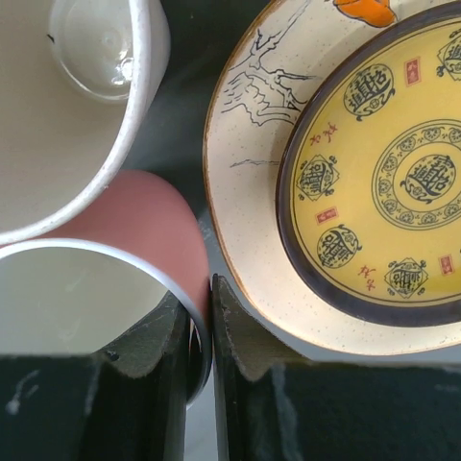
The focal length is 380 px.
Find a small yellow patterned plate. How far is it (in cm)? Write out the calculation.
Pixel: (398, 184)
Edge pixels: (397, 24), (397, 325)
Size in the image = 325 − 24 = 301 px
Actual size ≈ 14.4 cm
Depth = focal length × actual size ÷ size in the image = 380 × 14.4 ÷ 301 = 18.2 cm
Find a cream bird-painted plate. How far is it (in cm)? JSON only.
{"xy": [295, 43], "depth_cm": 15.2}
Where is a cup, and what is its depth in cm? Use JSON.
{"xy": [60, 292], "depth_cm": 16.4}
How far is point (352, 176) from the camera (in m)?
0.180
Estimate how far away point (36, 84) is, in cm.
16.1
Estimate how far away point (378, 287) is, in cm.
20.2
